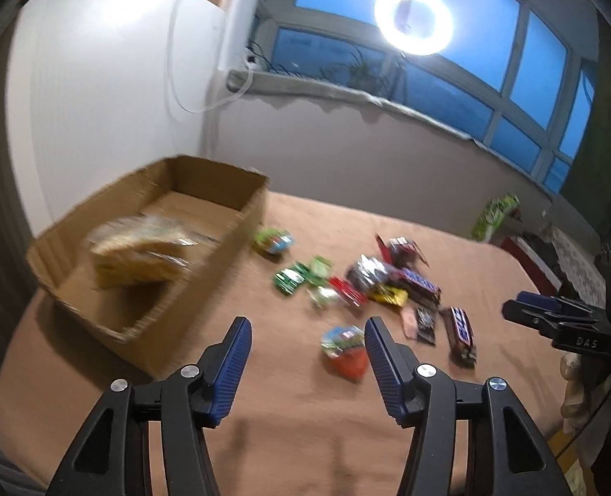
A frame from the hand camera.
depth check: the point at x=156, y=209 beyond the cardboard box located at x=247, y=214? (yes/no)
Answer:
yes
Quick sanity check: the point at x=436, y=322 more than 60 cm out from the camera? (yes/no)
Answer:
no
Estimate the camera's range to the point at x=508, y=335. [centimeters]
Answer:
The camera is 26.0 cm from the point at x=508, y=335.
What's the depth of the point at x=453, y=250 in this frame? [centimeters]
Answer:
40.7 cm from the camera.
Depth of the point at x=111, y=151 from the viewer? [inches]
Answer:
11.3 in or so.
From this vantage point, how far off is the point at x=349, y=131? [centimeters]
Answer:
Maybe 72.1 cm.
